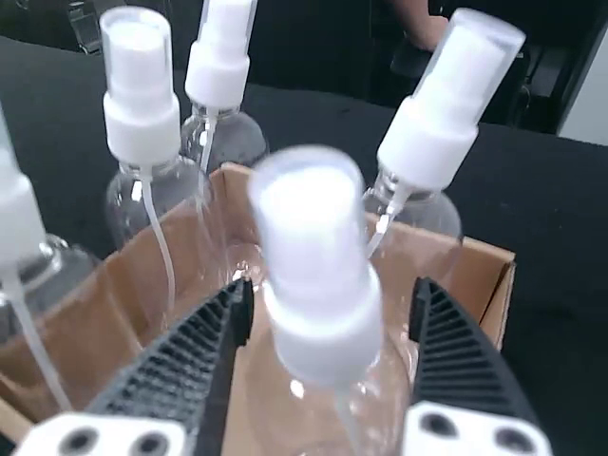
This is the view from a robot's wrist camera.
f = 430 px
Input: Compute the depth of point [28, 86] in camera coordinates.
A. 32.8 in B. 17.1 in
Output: B
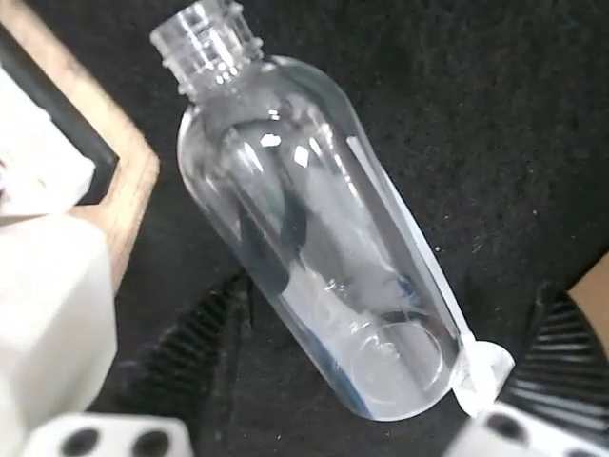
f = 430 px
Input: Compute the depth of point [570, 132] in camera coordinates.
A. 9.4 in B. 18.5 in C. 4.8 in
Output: C
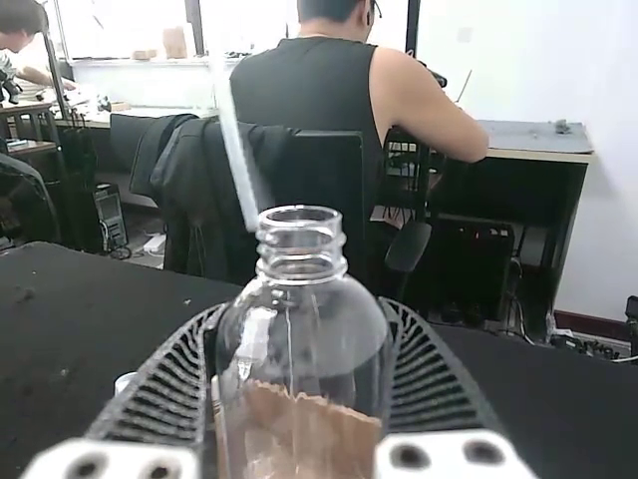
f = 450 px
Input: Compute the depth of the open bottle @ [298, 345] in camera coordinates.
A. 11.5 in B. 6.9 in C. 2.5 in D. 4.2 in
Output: D
